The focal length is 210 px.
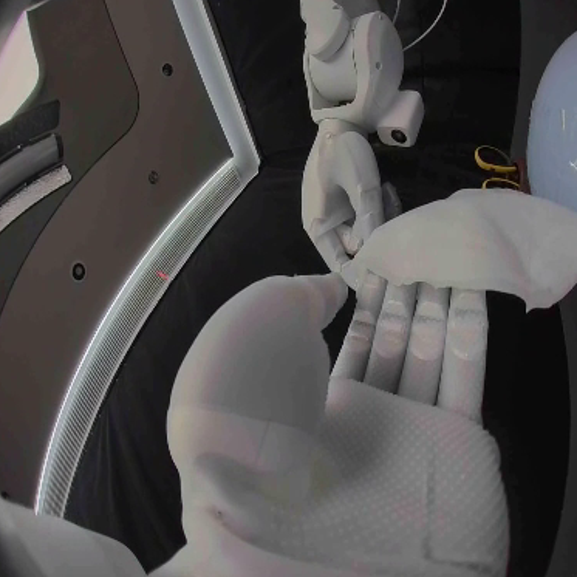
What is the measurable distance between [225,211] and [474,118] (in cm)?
156.8

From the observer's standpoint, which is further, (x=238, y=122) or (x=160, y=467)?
(x=238, y=122)

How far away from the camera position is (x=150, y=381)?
87.5 cm

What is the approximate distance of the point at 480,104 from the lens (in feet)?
1.86

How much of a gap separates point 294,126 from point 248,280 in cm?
91.6

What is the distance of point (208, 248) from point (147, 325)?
1.682ft

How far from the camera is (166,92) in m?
0.93

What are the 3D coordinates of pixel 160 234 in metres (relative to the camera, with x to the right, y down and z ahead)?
(-0.769, -0.248, 1.128)

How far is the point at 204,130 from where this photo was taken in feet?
3.89

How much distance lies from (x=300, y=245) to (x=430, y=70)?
0.97 metres

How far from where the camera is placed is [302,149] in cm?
134.1

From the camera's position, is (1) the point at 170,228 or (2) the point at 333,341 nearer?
(2) the point at 333,341

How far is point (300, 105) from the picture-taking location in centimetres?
113.7

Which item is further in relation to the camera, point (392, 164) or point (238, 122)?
point (238, 122)

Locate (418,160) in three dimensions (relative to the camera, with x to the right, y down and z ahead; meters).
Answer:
(0.688, -0.561, 0.913)

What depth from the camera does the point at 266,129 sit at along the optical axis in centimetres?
138.4

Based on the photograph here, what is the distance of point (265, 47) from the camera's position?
0.97 m
